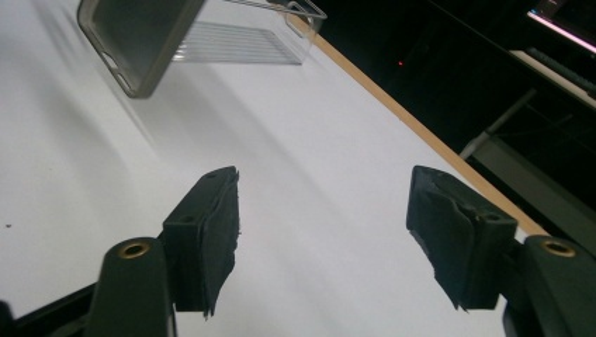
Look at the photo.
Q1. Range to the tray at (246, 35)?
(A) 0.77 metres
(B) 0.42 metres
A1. (B)

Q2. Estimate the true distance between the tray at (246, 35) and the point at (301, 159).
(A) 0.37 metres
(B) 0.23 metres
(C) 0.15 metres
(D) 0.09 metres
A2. (B)

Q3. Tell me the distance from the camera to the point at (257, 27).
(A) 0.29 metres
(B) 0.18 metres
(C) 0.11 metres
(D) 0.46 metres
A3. (D)

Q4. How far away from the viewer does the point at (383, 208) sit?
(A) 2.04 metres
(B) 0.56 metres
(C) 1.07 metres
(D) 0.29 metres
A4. (D)

